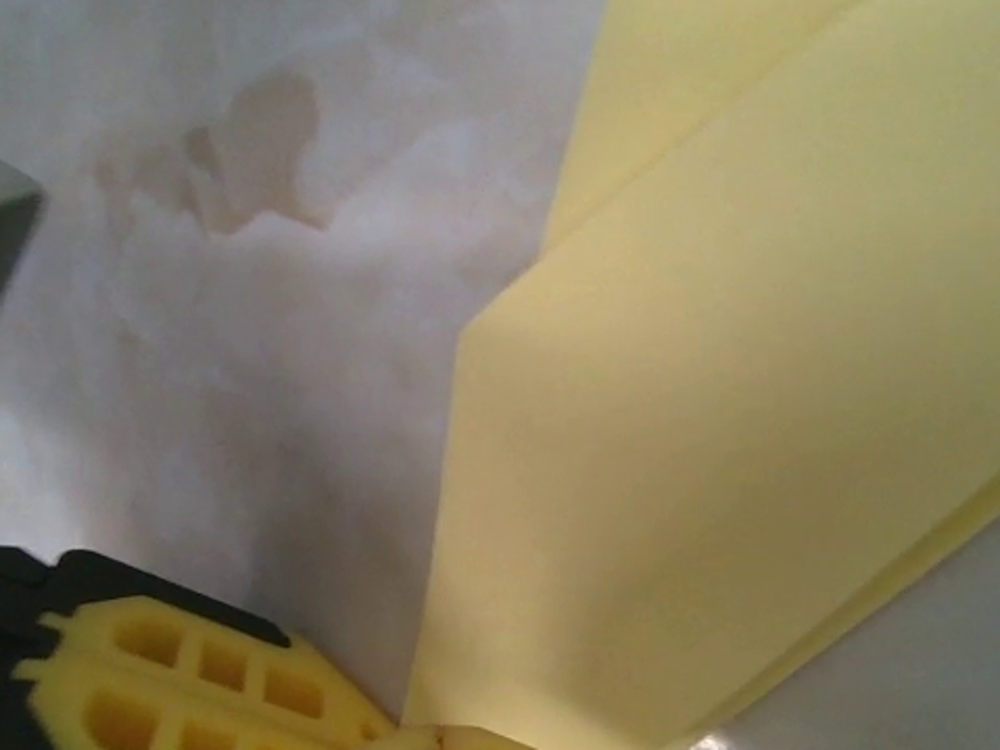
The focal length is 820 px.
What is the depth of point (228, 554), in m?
0.165
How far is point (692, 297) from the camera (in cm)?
9.7
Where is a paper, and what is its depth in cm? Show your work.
Position in the image: (813, 347)
Edge pixels: (634, 182), (928, 564)
Span in pixels = sqrt((928 - 634)^2 + (564 - 182)^2) = 482 px
Real span ≈ 5.4 cm
Distance from the camera = focal length * real span / span in pixels = 820 * 5.4 / 482 = 9.2 cm
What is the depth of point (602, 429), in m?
0.106
